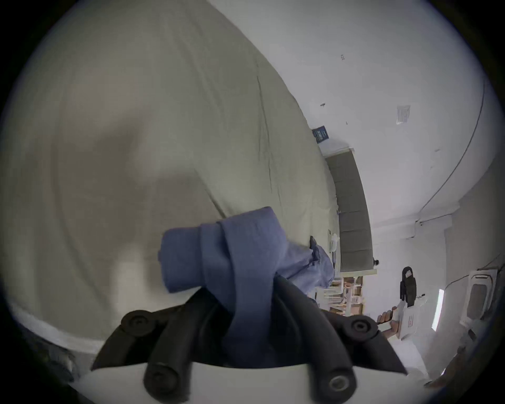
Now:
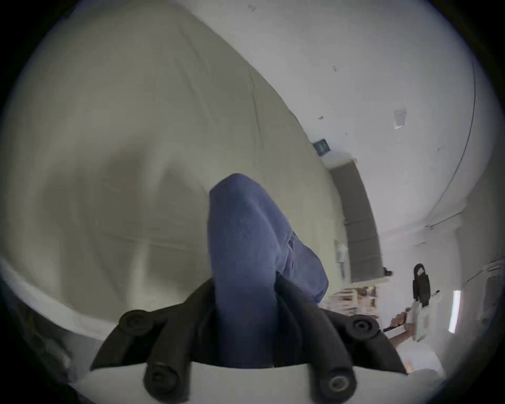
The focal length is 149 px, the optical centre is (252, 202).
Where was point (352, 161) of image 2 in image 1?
[350, 150]
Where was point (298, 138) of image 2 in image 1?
[299, 124]
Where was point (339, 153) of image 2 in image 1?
[338, 142]
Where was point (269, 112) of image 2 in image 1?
[273, 97]
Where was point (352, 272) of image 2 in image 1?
[342, 261]
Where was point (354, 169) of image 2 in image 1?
[351, 158]
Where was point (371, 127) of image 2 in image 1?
[372, 120]
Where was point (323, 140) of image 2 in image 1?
[323, 128]
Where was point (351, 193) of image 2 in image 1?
[346, 183]
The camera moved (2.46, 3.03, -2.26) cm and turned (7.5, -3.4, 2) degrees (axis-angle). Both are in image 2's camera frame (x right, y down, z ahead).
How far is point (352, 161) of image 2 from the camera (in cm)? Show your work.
Same point in image 1: (350, 150)
Lens distortion: too large to triangulate
Depth by eye ≈ 128.2 cm
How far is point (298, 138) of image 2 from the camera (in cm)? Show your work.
Same point in image 1: (299, 124)
Lens distortion: too large to triangulate
Depth by eye ≈ 80.2 cm
